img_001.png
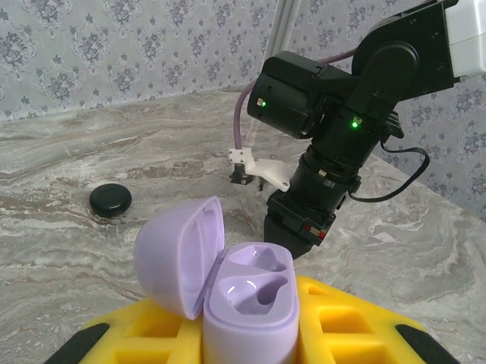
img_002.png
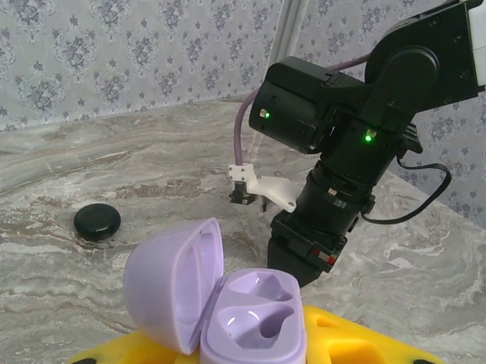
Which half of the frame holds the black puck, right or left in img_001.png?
left
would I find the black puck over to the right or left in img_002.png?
left
